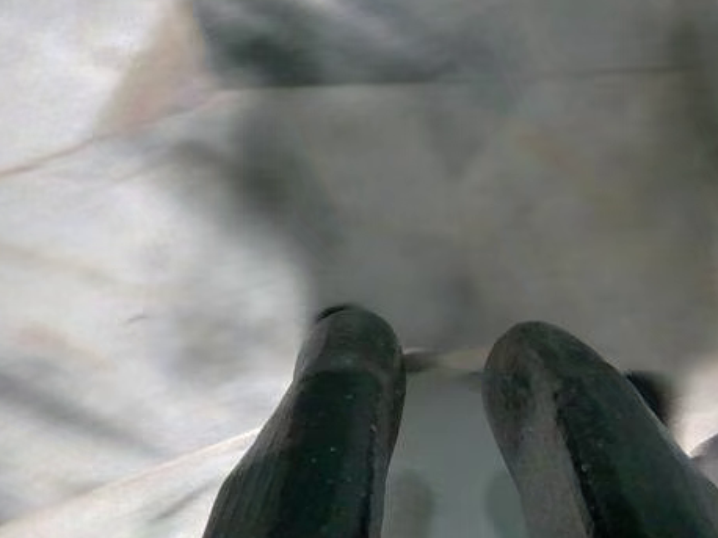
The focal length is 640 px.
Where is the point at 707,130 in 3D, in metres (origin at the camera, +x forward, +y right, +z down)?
(0.671, 0.380, -0.151)

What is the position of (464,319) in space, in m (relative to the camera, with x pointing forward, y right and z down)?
(0.607, 0.102, 0.049)

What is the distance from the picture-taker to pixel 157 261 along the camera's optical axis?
62.2 cm

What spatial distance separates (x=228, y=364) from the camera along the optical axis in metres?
0.61

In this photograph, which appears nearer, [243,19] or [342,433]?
[342,433]

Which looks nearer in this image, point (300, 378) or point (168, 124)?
point (300, 378)

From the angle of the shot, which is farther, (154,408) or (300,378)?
(154,408)

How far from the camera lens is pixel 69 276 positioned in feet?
2.05

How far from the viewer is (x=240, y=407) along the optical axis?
612 millimetres

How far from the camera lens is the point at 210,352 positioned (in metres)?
0.62

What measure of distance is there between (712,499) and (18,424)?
67.6 cm

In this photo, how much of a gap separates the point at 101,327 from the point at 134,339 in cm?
3.4

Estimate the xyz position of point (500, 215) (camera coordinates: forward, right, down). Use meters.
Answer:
(0.621, 0.140, -0.052)

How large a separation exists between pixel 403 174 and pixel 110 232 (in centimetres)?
28.7

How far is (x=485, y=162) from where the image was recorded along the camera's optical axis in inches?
24.61

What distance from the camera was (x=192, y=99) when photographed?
0.63 metres

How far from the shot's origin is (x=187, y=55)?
2.085ft

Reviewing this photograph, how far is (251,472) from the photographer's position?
0.06 metres

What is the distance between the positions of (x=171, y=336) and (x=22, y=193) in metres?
0.20

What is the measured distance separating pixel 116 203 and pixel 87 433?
22.2 centimetres

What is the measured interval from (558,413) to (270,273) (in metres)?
0.56
